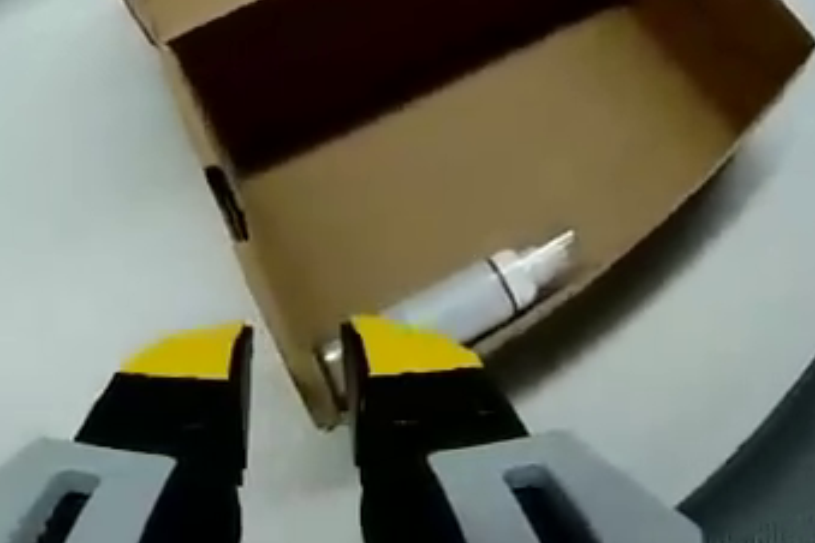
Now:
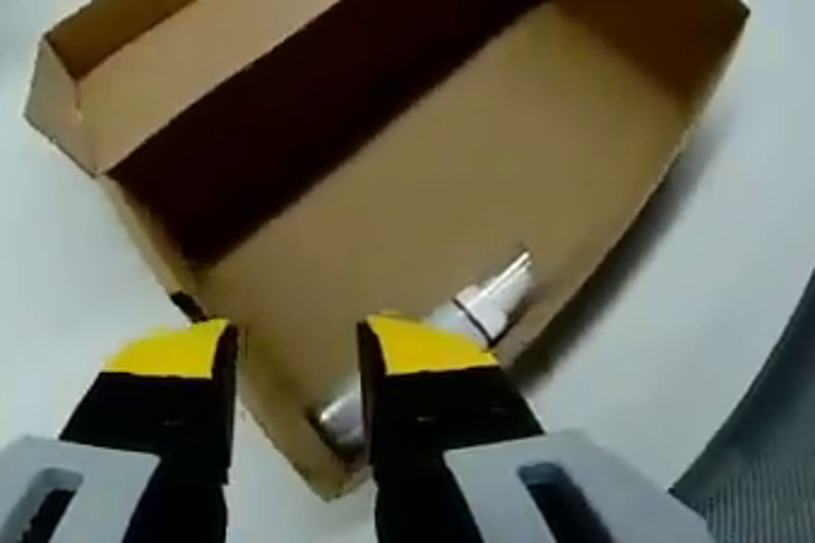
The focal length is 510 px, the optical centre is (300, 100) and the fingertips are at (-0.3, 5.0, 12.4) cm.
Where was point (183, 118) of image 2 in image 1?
[256, 8]
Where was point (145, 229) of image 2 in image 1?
[195, 113]
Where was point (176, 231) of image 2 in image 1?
[222, 132]
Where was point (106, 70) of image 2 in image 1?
out of view
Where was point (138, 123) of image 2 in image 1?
[206, 8]
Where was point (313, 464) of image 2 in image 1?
[319, 381]
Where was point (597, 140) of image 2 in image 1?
[646, 145]
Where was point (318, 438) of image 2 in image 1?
[321, 373]
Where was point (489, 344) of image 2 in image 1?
[514, 315]
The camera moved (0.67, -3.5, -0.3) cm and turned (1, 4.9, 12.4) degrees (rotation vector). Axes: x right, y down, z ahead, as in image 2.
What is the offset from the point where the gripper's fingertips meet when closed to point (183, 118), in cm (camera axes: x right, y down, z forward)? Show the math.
In image 1: (256, 8)
Lens distortion: small
Corrected for the turn = (256, 8) rotated by (-1, -4.9, -12.4) degrees = (194, 32)
Shift in y = 32 − 118 = -86 px
Pixels from centre = 32 − 100 = -68 px
Depth = (focal length × move down − pixels from centre × move ahead) / shift = (510 × (-3.5) − (-68) × (-0.3)) / (-86) = (-1785 − 20.4) / (-86) = -1805.4 / (-86) = 21.0 cm
Right of the camera = (x − centre x) × depth / focal length = (183 − 300) × 21.0 / 510 = -4.8 cm
Down from the camera = (y − centre y) × depth / focal length = (118 − 100) × 21.0 / 510 = 0.7 cm
From the fingertips = (right, down, depth) − fingertips = (-4.8, 0.7, 21.0) − (-0.3, 5.0, 12.4) = (-4.5, -4.3, 8.6) cm
If I closed now, would that point be between the fingertips? no
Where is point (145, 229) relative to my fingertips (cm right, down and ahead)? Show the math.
In image 1: (195, 113)
Lens distortion: too large to triangulate
Depth ≈ 19.1 cm
Right of the camera ≈ -6.2 cm
Down from the camera ≈ 5.1 cm
From the fingertips = (right, down, depth) − fingertips = (-6.2, 5.1, 19.1) − (-0.3, 5.0, 12.4) = (-5.9, 0.1, 6.7) cm
If I closed now, would that point be between the fingertips? no
